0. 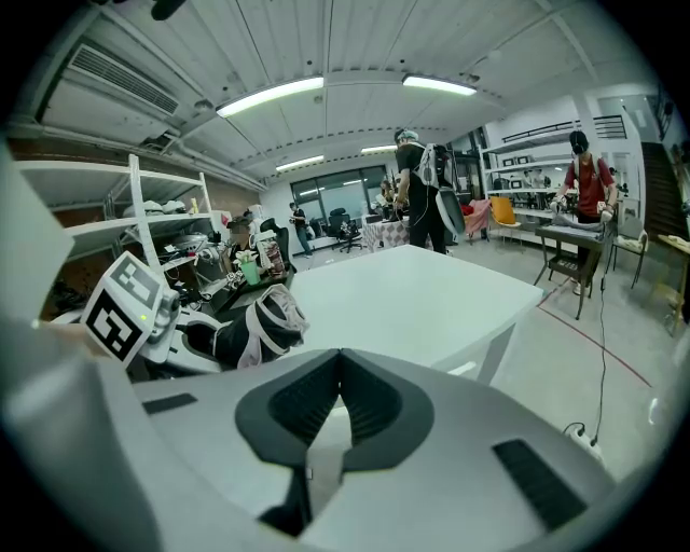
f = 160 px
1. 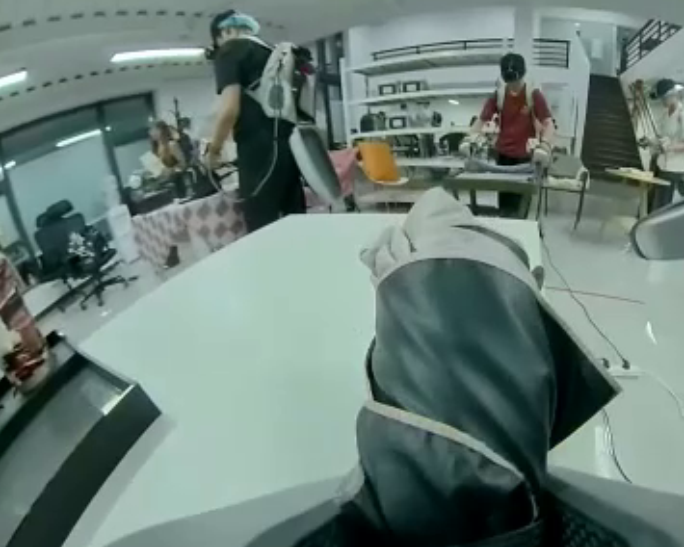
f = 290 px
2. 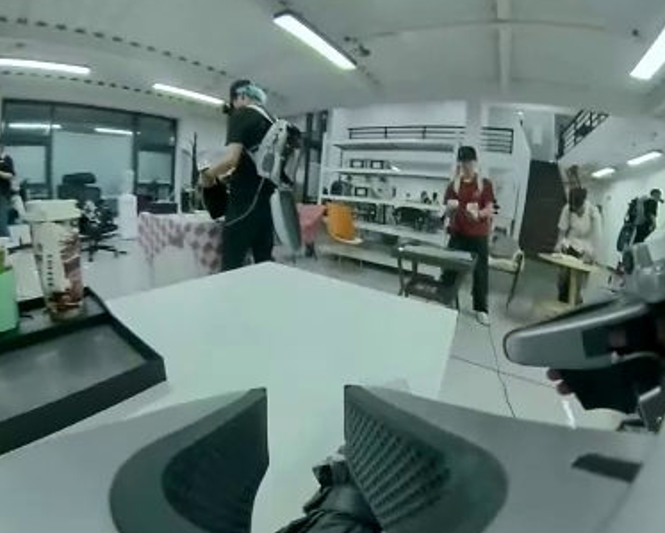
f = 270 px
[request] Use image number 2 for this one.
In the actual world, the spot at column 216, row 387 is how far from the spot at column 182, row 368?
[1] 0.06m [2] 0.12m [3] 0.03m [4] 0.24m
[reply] 1
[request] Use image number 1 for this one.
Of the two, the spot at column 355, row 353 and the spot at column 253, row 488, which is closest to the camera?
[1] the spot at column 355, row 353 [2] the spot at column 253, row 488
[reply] 2
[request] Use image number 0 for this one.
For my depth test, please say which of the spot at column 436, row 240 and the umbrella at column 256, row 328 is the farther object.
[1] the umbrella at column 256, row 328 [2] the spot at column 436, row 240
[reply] 2
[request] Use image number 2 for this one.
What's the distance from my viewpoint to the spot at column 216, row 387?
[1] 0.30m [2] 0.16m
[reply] 1
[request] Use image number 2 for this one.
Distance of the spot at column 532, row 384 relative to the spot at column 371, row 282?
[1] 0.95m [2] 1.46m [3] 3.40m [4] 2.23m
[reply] 4
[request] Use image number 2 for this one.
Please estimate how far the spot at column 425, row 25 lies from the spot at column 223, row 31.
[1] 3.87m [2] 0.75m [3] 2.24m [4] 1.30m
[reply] 3
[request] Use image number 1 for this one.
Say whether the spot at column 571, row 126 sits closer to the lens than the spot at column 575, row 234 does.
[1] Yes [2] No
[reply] 2
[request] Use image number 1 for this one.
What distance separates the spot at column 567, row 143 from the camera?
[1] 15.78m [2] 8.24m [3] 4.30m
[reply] 3
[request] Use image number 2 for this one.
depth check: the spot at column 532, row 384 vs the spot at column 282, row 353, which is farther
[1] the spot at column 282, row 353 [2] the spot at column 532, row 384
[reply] 2
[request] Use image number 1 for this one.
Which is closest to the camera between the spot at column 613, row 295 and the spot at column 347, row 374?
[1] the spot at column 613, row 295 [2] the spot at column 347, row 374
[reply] 2
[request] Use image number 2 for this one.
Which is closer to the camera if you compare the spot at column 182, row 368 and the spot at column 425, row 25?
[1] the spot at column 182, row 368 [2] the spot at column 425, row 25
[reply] 1
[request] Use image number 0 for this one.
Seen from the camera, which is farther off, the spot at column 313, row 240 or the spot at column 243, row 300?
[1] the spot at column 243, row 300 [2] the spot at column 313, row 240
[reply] 2
